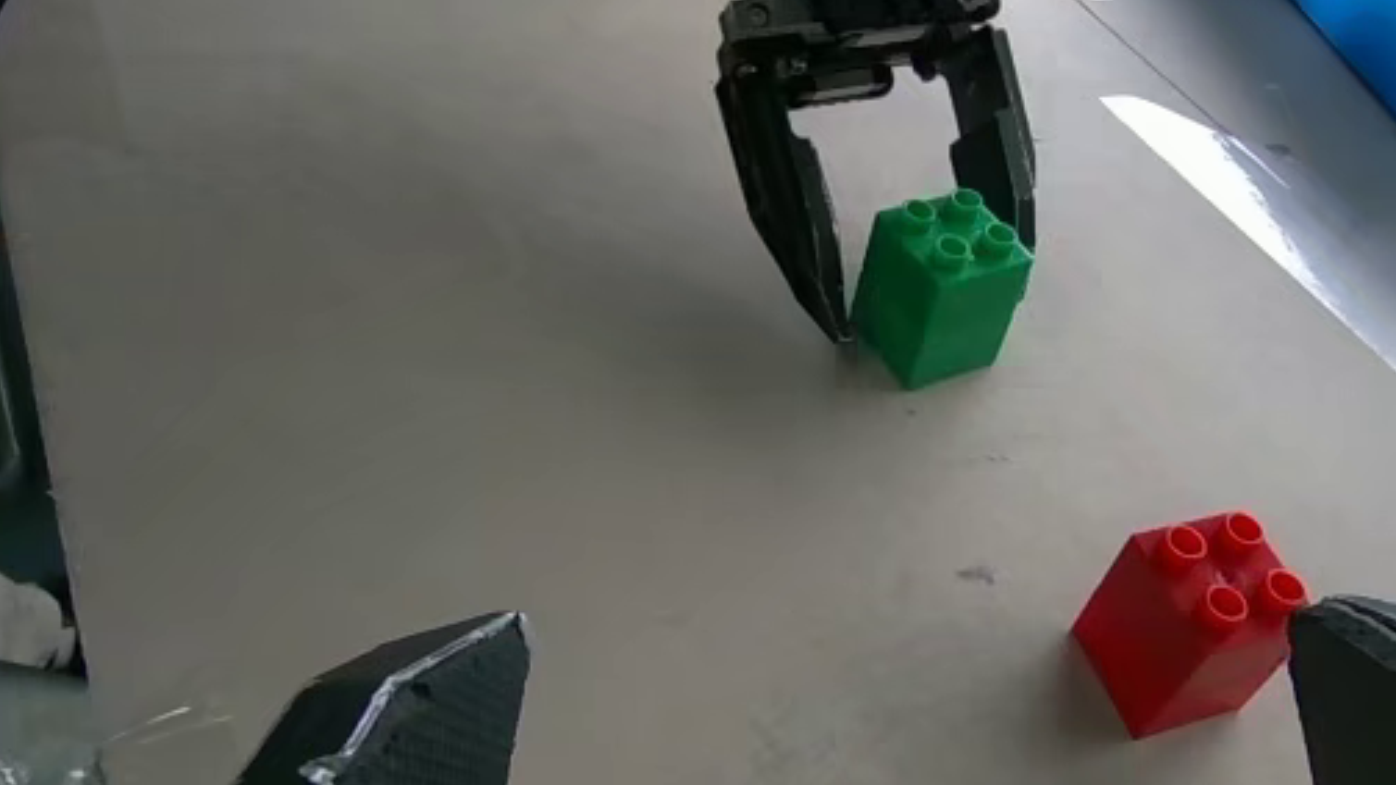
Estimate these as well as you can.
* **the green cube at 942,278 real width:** 40 mm
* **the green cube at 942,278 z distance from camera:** 269 mm
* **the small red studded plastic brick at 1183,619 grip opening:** 44 mm
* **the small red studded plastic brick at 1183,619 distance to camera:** 213 mm
